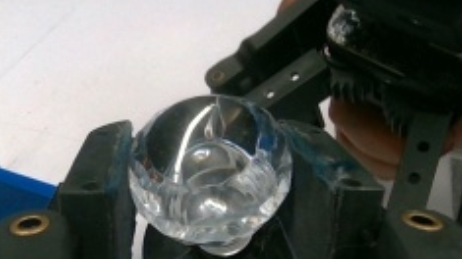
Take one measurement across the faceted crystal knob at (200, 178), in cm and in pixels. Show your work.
Actual span ≈ 3.5 cm
Endpoints: (156, 228), (262, 110)
Span in pixels = sqrt((262 - 156)^2 + (228 - 110)^2) = 159 px
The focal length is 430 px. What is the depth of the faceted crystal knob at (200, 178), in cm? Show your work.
Depth = focal length * actual span / span in pixels = 430 * 3.5 / 159 = 9.5 cm
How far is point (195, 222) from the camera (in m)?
0.09
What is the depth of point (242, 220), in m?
0.09
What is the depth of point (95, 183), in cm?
8.1
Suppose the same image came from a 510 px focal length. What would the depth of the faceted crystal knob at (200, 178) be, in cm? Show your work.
Depth = focal length * actual span / span in pixels = 510 * 3.5 / 159 = 11.2 cm
